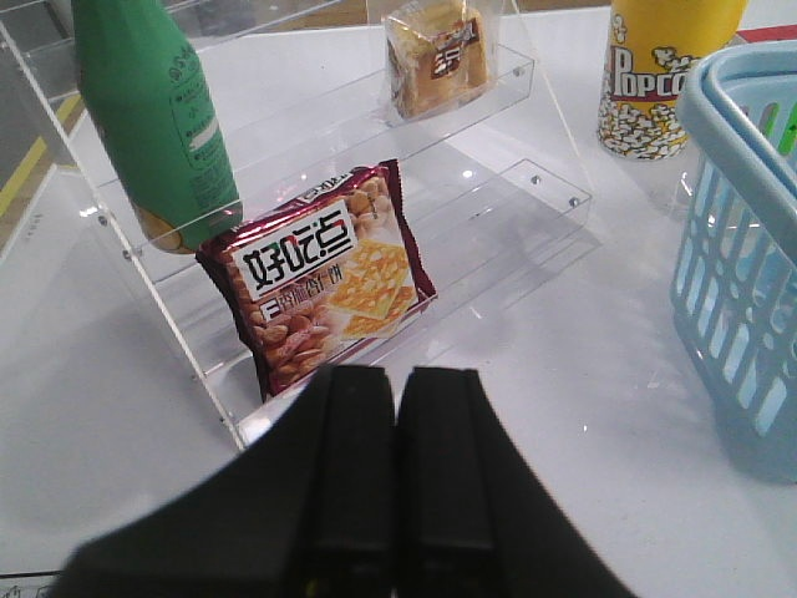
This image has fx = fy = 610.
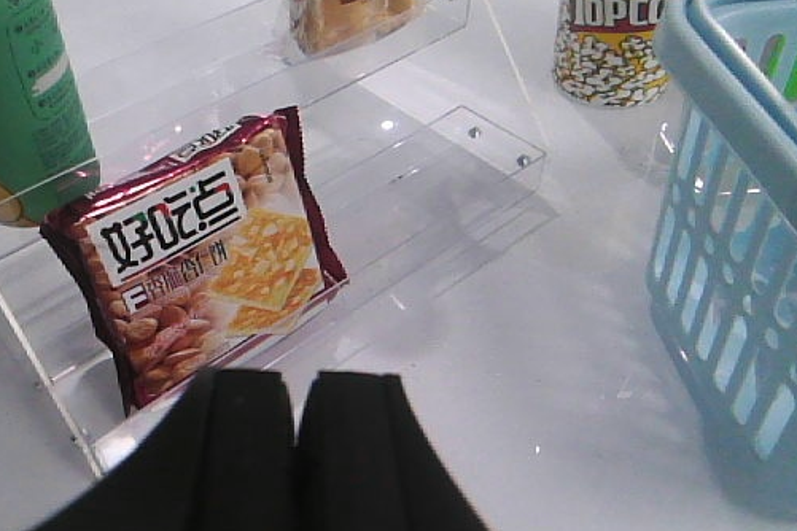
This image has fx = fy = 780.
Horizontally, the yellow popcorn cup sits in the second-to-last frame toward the right.
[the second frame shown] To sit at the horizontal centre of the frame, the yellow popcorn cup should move left.
